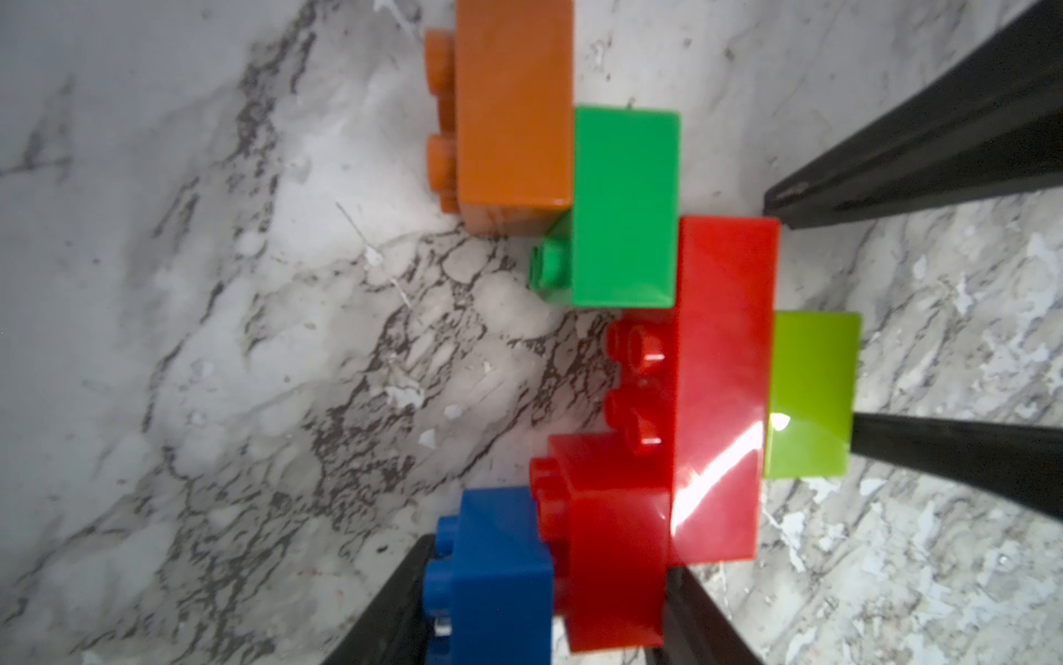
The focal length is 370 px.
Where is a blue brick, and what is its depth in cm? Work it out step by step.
Pixel: (489, 580)
Opposite edges: (425, 576), (553, 576)
Apparent size = 553 - 425 = 128 px
True size ≈ 2.4 cm
Distance from the camera = focal length * true size / apparent size = 370 * 2.4 / 128 = 6.9 cm
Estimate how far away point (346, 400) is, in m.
0.09
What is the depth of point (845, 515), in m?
0.12
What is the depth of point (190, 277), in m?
0.08
